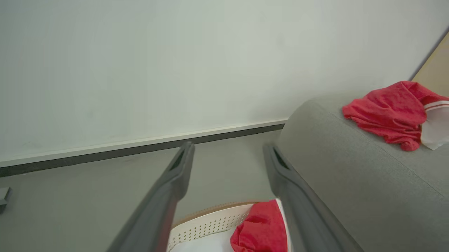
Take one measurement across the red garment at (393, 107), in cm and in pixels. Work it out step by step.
True size ≈ 14.9 cm
Endpoints: (378, 135), (408, 81)
Size in the image = √((408 − 378)² + (135 − 81)²) = 62 px
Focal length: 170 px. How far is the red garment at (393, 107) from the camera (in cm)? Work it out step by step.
Depth = focal length × true size ÷ size in the image = 170 × 14.9 ÷ 62 = 40.9 cm
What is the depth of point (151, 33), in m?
0.448
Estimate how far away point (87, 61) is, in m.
0.426
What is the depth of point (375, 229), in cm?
38.7
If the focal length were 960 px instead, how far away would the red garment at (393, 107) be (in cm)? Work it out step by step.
Depth = focal length × true size ÷ size in the image = 960 × 14.9 ÷ 62 = 230.7 cm
